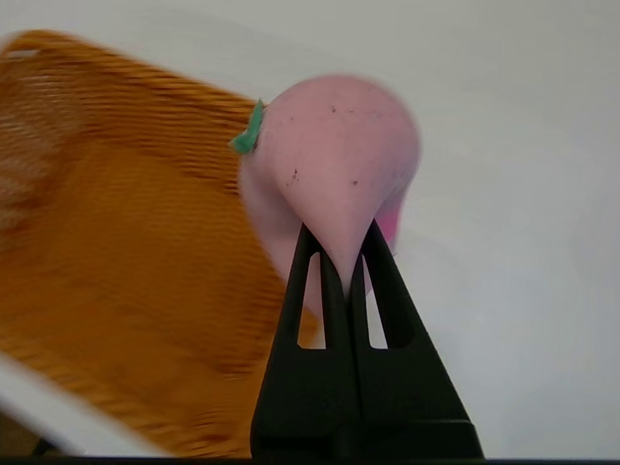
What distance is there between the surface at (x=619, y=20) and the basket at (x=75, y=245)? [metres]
0.508
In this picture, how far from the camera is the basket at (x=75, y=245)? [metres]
0.350
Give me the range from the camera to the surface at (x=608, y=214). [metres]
0.314
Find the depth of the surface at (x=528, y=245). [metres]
0.314
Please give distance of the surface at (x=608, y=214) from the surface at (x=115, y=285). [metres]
0.385
